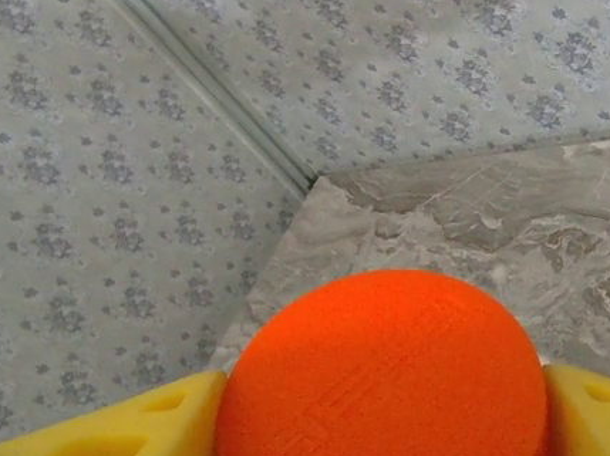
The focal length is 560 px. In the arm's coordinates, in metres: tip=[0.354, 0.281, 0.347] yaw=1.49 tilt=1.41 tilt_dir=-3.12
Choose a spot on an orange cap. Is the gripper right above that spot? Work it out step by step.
Orange cap: pixel (384, 406)
Where the gripper would land: (385, 401)
Error right in the image ≈ 0.007 m
Error up in the image ≈ -0.008 m
Image right, in the arm's axes = (cos(yaw), sin(yaw)) = (cos(1.49), sin(1.49)) = (0.081, 0.997)
Image up, in the arm's axes = (-sin(yaw), cos(yaw)) = (-0.997, 0.081)
Move = error right × image right + error up × image up = 0.007 × (0.081, 0.997) + (-0.008) × (-0.997, 0.081) = (0.009, 0.006) m
Goal = tip + move = (0.354, 0.281) + (0.009, 0.006) = (0.363, 0.287) m
Length of the move = √(0.009² + 0.006²) = 0.011 m
Lined up (within 0.02 m)? 0.011 < 0.02, so yes
